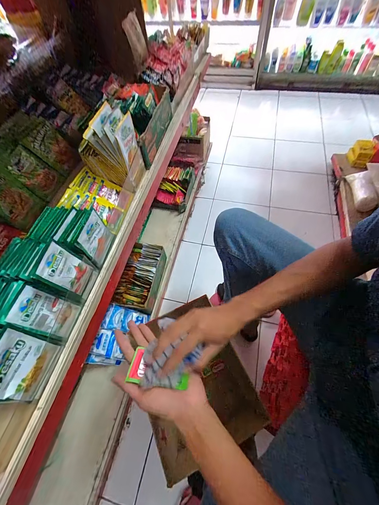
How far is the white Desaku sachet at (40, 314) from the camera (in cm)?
35.1
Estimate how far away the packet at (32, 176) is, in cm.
52.5
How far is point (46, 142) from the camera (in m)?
0.559
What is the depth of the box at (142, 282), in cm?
81.4
